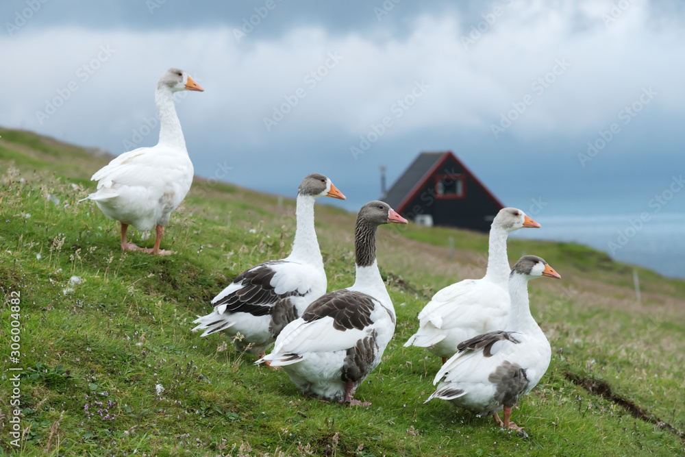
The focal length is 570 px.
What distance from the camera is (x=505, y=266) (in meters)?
9.23

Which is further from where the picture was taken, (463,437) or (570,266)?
(570,266)

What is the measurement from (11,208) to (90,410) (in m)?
5.59

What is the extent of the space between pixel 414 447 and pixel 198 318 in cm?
322

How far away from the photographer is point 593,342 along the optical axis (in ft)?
42.9

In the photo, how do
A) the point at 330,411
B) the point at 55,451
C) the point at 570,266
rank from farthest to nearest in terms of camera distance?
the point at 570,266
the point at 330,411
the point at 55,451

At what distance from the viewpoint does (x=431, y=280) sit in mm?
18500

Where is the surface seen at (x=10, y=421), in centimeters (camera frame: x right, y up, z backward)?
(-316, -184, -539)

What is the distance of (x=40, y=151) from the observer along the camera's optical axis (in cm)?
4809

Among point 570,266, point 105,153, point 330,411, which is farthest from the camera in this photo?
point 105,153

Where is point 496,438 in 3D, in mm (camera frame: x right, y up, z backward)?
(1895, -2591, -6984)

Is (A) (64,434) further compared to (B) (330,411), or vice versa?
(B) (330,411)

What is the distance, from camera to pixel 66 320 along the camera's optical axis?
22.8 ft

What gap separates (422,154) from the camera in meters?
59.9

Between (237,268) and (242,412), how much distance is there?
4351mm

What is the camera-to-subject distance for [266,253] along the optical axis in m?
12.4

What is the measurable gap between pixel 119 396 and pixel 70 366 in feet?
2.18

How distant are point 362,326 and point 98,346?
3.15 m

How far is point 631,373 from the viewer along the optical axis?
466 inches

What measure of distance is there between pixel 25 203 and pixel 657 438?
11594 millimetres

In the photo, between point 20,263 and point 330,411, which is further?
point 20,263

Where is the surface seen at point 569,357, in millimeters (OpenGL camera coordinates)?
(4440, -2532, -11086)

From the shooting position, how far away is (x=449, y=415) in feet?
24.2
